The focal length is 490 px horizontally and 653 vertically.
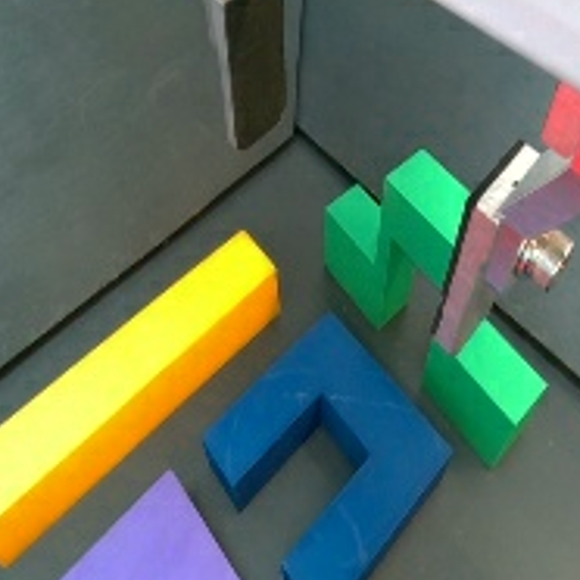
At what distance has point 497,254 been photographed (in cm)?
11.5

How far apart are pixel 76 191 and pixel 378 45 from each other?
247 millimetres

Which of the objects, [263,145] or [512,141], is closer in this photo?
[512,141]

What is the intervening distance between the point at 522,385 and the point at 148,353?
217mm

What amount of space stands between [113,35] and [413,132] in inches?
8.95

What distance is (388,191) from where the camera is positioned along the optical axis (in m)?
0.272

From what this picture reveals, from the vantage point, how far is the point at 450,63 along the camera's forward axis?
365 millimetres

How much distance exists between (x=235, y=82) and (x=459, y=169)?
0.245 meters

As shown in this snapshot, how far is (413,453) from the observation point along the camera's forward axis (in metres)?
0.264

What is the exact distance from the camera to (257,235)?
15.29 inches

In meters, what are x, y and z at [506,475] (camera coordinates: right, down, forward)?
(0.132, 0.085, 0.287)

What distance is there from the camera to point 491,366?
0.893 feet

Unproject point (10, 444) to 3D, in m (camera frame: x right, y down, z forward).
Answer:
(-0.151, 0.063, 0.269)

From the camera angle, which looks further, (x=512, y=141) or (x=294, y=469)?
(x=512, y=141)

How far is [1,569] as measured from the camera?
27.4 cm

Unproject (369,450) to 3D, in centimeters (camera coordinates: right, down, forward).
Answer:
(4.4, 6.7, 26.6)

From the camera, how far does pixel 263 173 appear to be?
0.423 metres

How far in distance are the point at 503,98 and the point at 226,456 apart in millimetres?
265

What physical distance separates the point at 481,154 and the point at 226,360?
0.214m

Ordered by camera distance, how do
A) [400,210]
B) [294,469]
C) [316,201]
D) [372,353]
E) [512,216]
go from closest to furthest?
[512,216] → [400,210] → [294,469] → [372,353] → [316,201]

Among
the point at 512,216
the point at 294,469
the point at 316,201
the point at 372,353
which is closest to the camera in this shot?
the point at 512,216

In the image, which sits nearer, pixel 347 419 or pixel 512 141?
pixel 347 419

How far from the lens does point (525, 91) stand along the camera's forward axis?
1.096 ft
